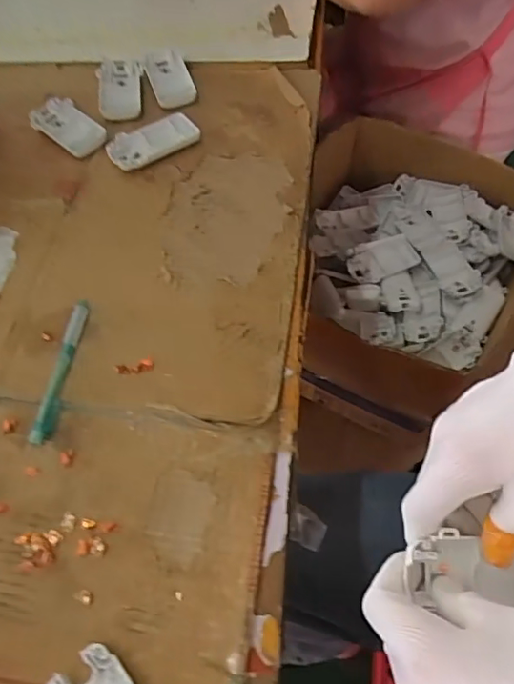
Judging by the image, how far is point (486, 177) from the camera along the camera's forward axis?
2.451 ft

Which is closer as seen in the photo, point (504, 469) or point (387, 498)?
point (504, 469)

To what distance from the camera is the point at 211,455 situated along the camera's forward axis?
0.390 metres

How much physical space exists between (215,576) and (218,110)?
480 millimetres

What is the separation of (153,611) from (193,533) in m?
0.053

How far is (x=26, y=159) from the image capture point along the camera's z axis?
0.566 metres

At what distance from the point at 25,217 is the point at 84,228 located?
0.067m

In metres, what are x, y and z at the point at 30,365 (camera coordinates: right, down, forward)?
(-0.186, 0.019, 0.437)

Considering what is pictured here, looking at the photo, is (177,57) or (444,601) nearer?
(444,601)

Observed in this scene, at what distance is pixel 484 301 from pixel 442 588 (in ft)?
1.553

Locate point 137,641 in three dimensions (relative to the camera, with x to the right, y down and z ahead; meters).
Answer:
(-0.075, 0.188, 0.333)

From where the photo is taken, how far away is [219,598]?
0.344 meters

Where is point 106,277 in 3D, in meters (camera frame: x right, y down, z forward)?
(-0.135, -0.058, 0.477)

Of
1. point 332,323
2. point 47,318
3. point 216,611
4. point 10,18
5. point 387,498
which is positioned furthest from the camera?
point 10,18

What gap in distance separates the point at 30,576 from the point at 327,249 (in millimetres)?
551

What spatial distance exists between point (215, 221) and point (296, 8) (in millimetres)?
343

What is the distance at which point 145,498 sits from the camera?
0.378 metres

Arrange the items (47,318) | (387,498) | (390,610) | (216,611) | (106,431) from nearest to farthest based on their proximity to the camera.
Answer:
(390,610), (216,611), (106,431), (47,318), (387,498)

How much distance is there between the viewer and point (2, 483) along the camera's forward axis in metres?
0.386

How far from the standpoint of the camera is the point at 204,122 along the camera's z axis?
580 millimetres

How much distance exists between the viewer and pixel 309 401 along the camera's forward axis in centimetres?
83.3

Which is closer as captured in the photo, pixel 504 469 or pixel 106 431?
pixel 504 469

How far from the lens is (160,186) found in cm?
53.1
